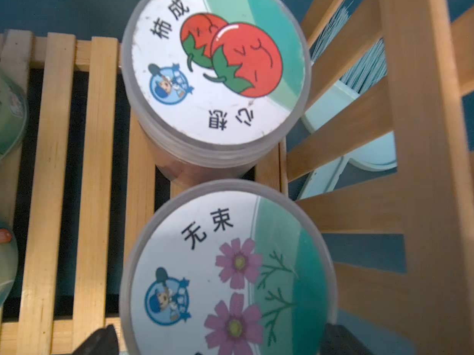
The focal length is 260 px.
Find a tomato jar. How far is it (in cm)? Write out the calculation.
Position in the image: (216, 60)
Endpoints: (127, 94), (309, 58)
Size in the image = sqrt((309 - 127)**2 + (94 - 58)**2) = 186 px
Actual size ~ 8.2 cm
Depth = focal length * actual size / size in the image = 260 * 8.2 / 186 = 11.5 cm
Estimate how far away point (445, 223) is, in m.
0.07
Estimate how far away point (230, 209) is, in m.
0.10
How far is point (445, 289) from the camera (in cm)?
7.4
